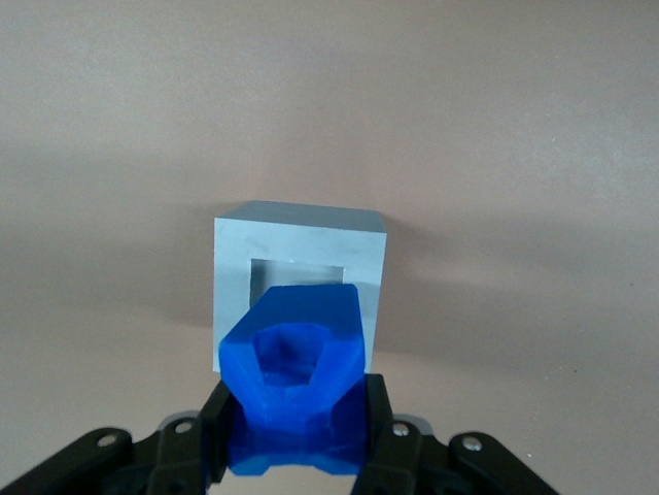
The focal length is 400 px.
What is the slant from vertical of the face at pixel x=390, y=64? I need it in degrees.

90 degrees

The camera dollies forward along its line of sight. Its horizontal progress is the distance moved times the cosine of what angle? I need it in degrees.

77 degrees

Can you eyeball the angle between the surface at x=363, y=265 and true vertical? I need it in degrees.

89 degrees

